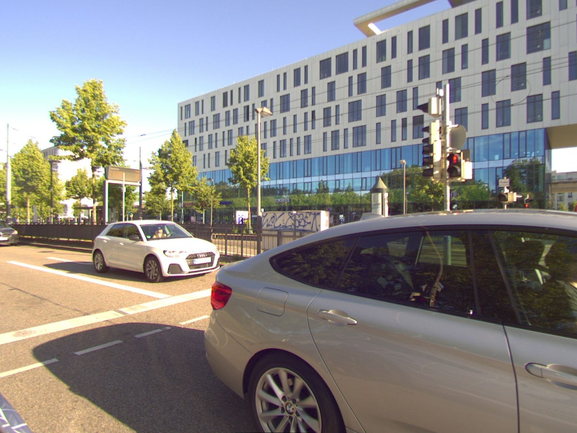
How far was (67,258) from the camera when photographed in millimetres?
14216

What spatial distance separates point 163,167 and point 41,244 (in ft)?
45.9

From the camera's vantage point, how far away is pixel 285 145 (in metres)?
56.4

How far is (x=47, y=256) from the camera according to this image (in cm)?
1497

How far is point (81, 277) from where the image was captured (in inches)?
370

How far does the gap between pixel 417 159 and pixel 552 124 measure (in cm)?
1312

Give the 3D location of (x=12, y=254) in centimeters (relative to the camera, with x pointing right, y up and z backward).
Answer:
(-1276, -169, -1620)

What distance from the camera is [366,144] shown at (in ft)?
158

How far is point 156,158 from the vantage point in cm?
3299

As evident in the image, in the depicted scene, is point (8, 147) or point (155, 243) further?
point (8, 147)

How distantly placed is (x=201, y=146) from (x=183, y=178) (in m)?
39.2

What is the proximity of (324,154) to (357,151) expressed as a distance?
5215 millimetres

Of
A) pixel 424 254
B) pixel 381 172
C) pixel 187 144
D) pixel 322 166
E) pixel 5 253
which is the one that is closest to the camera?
pixel 424 254

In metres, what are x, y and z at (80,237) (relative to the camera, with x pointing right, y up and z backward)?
(-10.34, -1.00, -17.52)

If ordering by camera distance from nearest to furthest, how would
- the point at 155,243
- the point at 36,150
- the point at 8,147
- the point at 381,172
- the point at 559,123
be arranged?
the point at 155,243
the point at 36,150
the point at 8,147
the point at 559,123
the point at 381,172

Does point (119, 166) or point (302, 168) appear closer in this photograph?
point (119, 166)

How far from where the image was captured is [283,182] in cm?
5662

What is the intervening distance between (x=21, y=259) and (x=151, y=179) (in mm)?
20064

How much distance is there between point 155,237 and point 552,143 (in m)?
48.7

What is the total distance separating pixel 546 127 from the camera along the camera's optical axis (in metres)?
36.5

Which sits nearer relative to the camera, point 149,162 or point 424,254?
point 424,254

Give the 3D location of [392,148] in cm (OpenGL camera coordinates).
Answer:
(1316, 832, -4597)

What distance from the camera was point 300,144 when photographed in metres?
54.7
